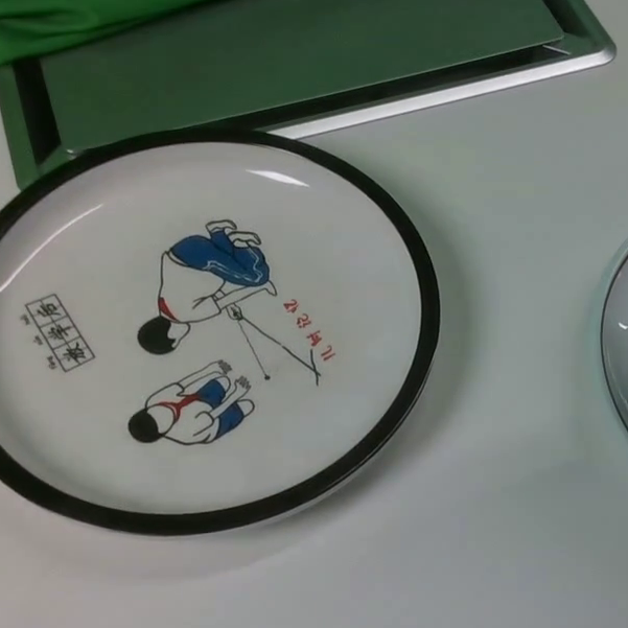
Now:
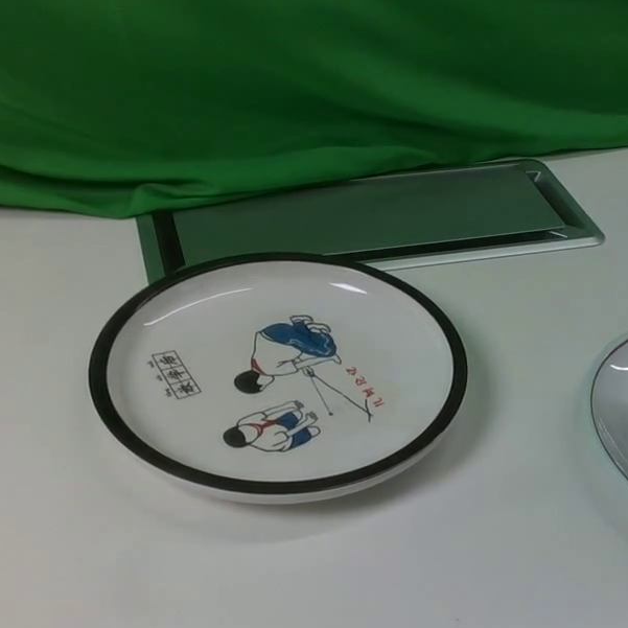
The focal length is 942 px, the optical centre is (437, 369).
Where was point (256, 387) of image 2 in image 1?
[167, 343]
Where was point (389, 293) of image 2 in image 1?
[331, 183]
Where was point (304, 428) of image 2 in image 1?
[234, 404]
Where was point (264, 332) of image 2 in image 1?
[173, 253]
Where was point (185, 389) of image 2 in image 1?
[73, 354]
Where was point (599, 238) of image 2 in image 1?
[609, 52]
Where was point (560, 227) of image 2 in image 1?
[557, 38]
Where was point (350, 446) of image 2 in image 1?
[294, 428]
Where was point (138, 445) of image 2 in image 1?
[9, 469]
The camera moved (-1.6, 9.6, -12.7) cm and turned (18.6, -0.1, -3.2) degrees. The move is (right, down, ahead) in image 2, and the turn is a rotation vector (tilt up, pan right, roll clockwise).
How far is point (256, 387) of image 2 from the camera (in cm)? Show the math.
Match in image 1: (167, 343)
Lens distortion: small
Corrected for the turn = (167, 343) rotated by (-18.6, 0.1, 3.2) degrees = (150, 641)
Shift in y = 641 - 387 = 254 px
Pixels from centre = 641 - 369 = 272 px
Depth = (focal length * move down - pixels from centre * move ahead) / shift = (942 * 9.6 - 272 * (-12.7)) / 254 = (9043.2 - (-3454.4)) / 254 = 12497.6 / 254 = 49.2 cm
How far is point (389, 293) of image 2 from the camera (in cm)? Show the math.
Match in image 1: (331, 183)
Lens distortion: small
Corrected for the turn = (331, 183) rotated by (-18.6, 0.1, 3.2) degrees = (336, 486)
Shift in y = 486 - 293 = 193 px
Pixels from centre = 486 - 369 = 117 px
Depth = (focal length * move down - pixels from centre * move ahead) / shift = (942 * 9.6 - 117 * (-12.7)) / 193 = (9043.2 - (-1485.9)) / 193 = 10529.1 / 193 = 54.6 cm
